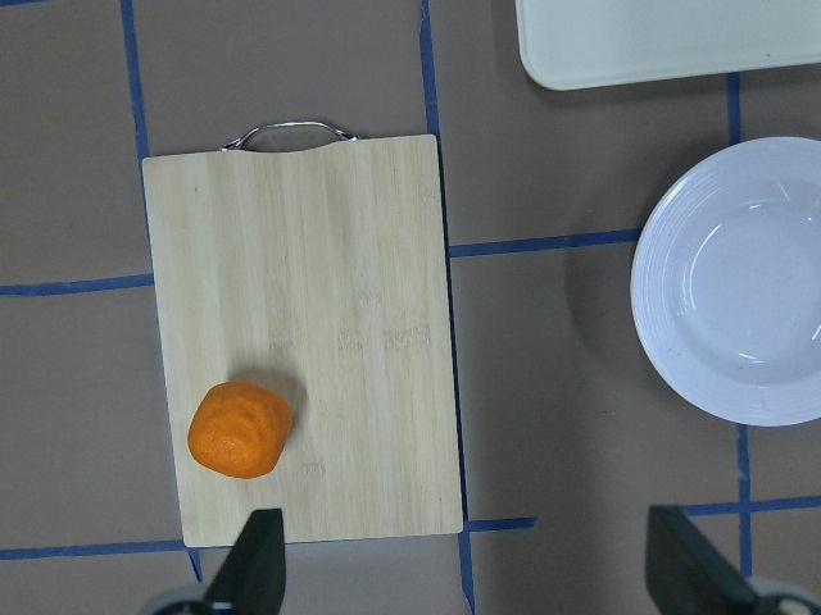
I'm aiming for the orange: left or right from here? Left.
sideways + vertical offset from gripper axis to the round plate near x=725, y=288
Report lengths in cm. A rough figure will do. 24 cm to the right, then 4 cm up.
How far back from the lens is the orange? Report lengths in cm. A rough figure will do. 43 cm.
